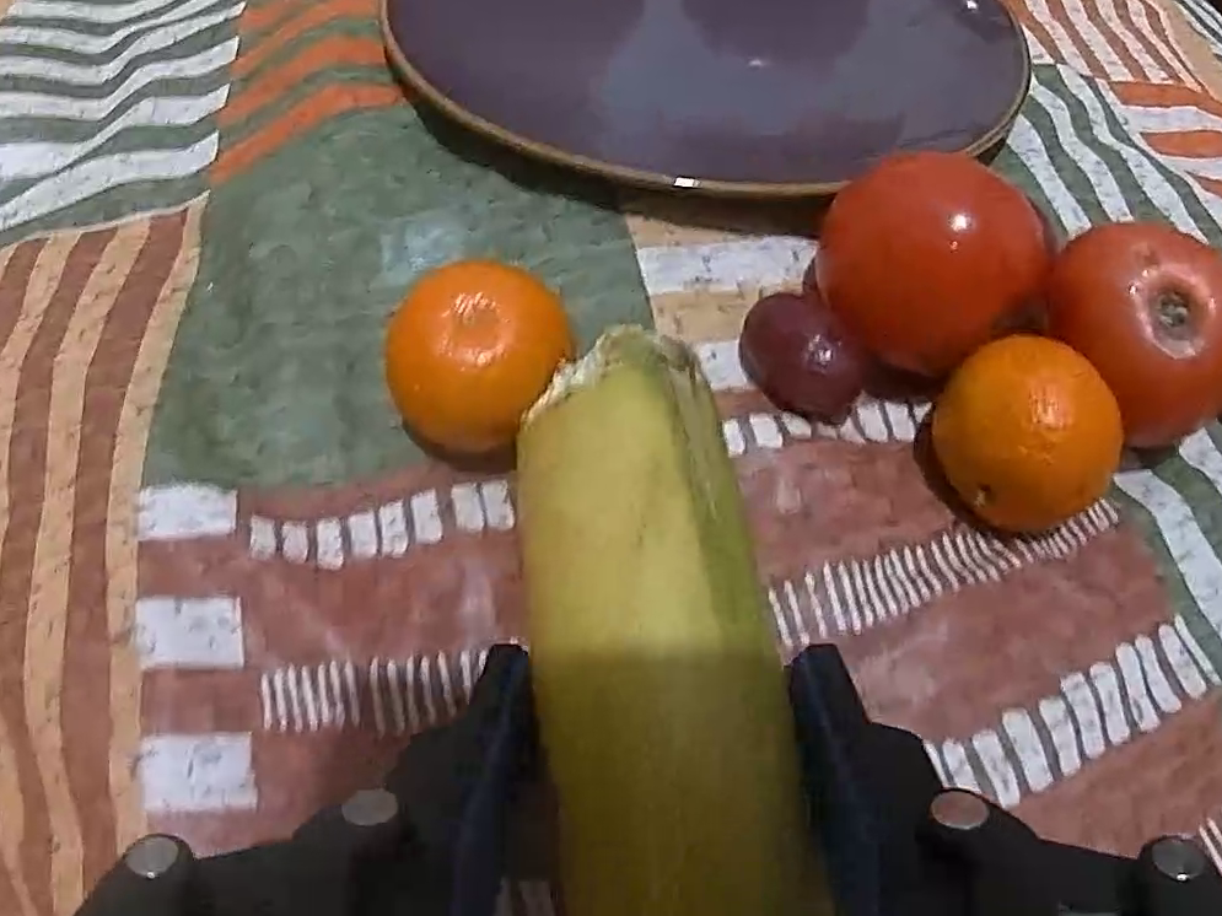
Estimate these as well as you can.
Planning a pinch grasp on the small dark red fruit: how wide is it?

I'd say 28 millimetres.

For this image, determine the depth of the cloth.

Maybe 124 millimetres.

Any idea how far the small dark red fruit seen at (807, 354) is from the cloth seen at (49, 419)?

About 164 millimetres apart.

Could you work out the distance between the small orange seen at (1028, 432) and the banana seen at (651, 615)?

My estimate is 74 millimetres.

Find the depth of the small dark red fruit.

Close to 141 millimetres.

